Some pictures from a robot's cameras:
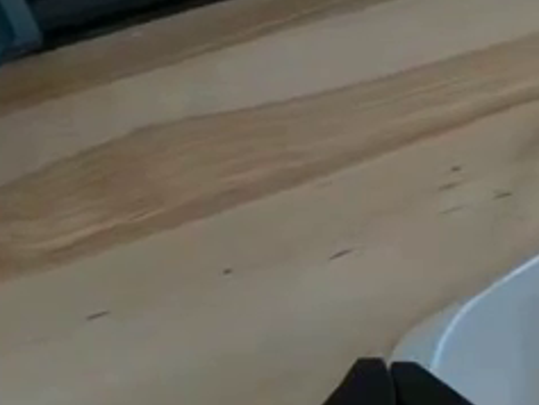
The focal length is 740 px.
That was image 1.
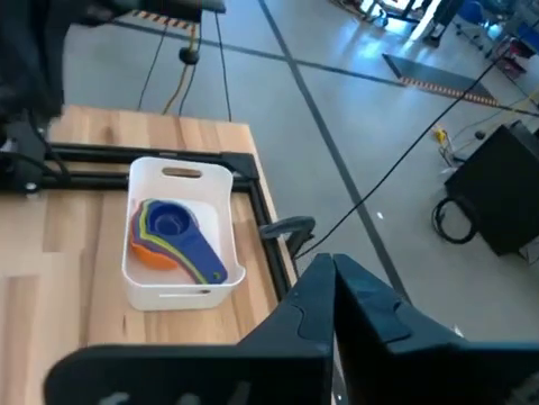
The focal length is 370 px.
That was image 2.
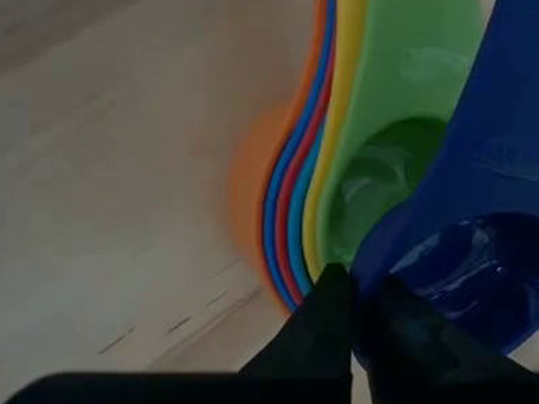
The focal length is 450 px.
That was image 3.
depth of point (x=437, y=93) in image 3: 11.6 centimetres.
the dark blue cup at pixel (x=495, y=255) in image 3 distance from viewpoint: 10.2 centimetres.
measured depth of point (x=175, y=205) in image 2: 47.8 centimetres.
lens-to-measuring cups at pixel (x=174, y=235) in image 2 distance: 45.0 centimetres.
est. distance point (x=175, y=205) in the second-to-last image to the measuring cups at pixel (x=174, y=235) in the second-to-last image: 4.6 centimetres.
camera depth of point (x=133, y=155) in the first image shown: 24.4 centimetres.
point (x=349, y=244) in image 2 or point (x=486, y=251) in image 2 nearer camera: Point (x=349, y=244) in image 2.
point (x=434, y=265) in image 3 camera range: 10.3 centimetres.
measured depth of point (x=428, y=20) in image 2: 432.6 centimetres.
